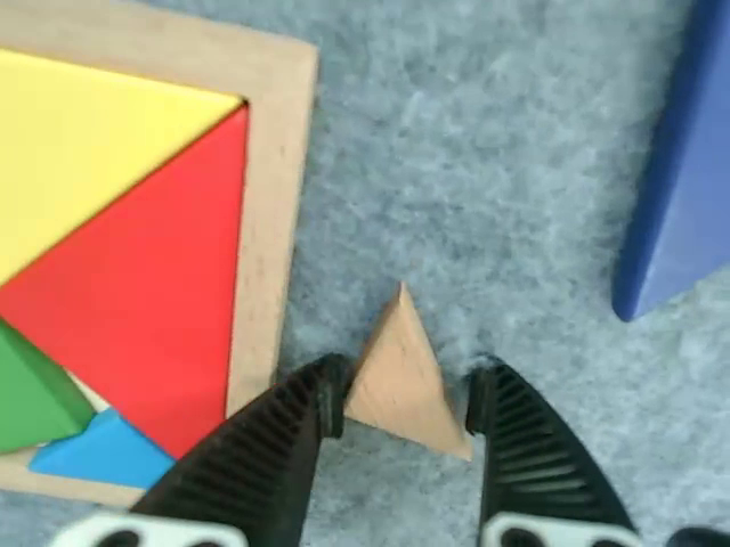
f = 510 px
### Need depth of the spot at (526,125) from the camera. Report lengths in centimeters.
about 9.5 cm

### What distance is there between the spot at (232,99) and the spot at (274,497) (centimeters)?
about 6.5 cm

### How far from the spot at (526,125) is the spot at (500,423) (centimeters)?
about 5.6 cm

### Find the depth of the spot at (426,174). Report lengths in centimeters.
about 10.0 cm

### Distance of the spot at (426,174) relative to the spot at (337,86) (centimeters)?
about 2.3 cm

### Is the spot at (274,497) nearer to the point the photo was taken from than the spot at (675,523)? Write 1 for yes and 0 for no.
1

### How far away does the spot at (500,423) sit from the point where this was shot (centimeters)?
about 9.8 cm

